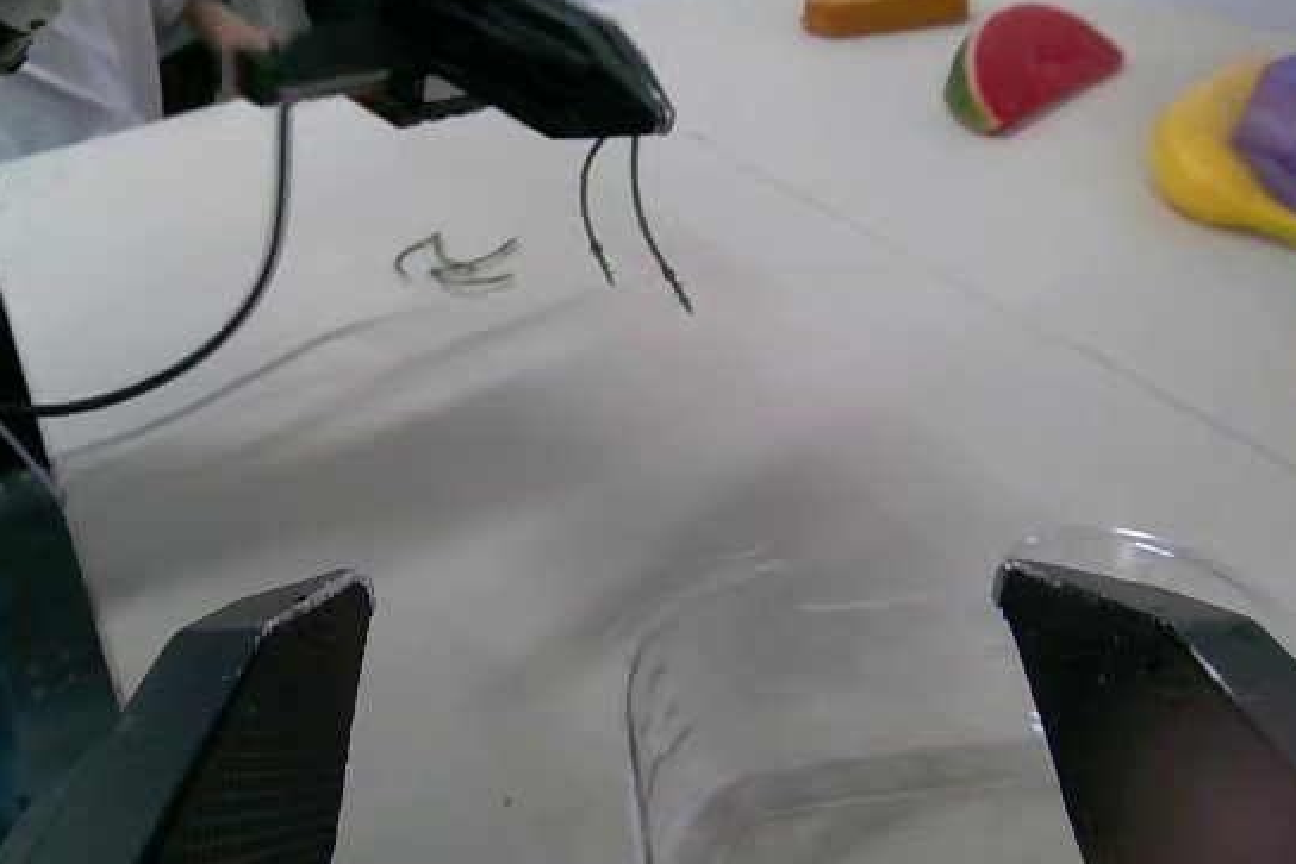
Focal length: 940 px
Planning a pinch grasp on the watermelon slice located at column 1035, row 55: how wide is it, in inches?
2.6 in

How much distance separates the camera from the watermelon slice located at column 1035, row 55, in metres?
0.555 m

